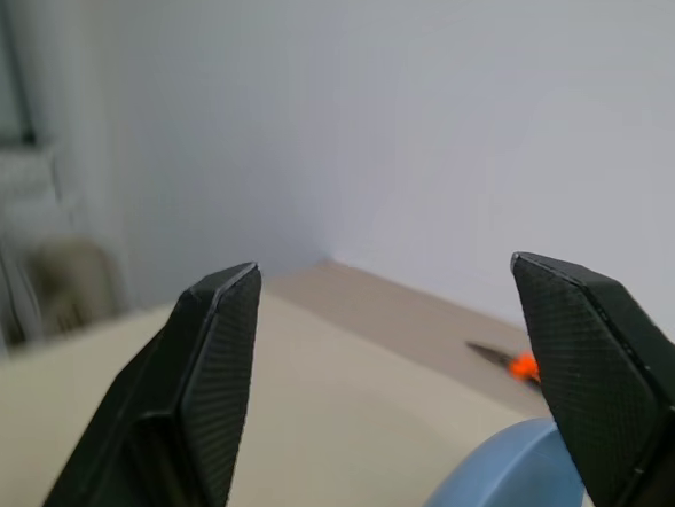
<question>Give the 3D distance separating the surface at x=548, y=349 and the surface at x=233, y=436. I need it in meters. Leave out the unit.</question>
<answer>0.06</answer>
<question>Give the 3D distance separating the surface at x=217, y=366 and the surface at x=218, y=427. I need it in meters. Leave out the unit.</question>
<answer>0.01</answer>
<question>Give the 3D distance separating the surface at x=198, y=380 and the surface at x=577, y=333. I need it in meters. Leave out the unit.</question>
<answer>0.06</answer>
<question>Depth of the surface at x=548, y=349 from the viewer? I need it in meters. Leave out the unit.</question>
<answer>0.08</answer>
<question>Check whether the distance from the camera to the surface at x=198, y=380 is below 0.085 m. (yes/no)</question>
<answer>yes</answer>
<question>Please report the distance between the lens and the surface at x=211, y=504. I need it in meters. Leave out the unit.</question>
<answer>0.07</answer>
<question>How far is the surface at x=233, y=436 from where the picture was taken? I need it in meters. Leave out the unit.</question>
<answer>0.08</answer>
